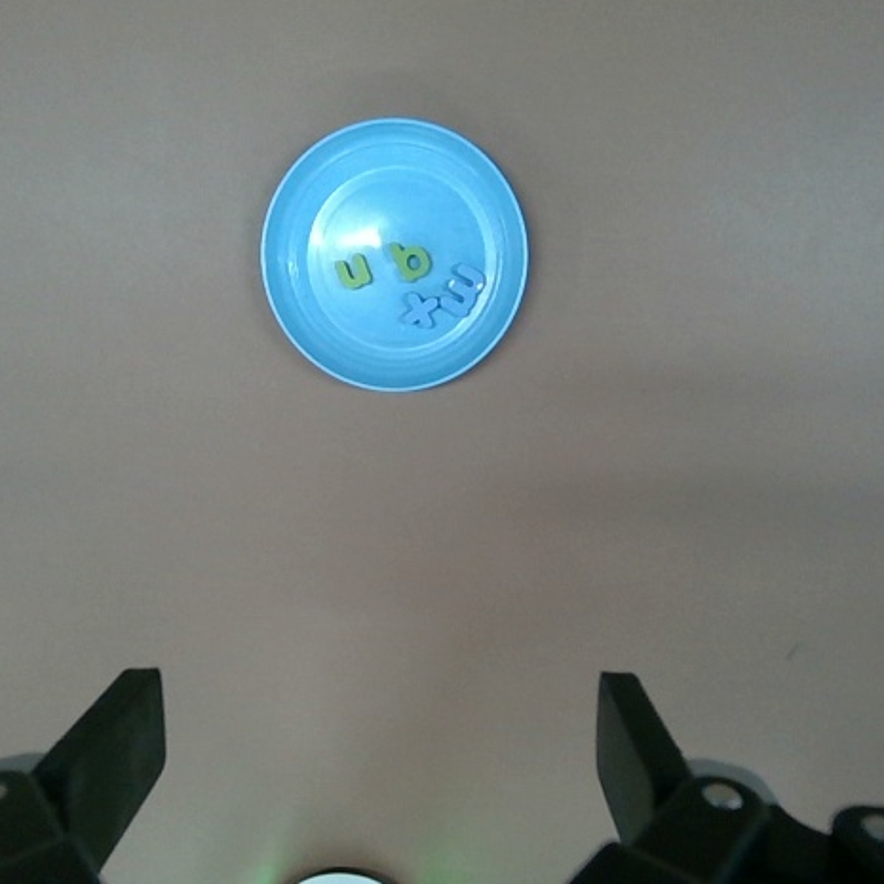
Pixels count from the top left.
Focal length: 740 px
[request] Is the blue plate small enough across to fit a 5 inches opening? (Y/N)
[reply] N.
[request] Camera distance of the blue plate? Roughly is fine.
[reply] About 22 inches.
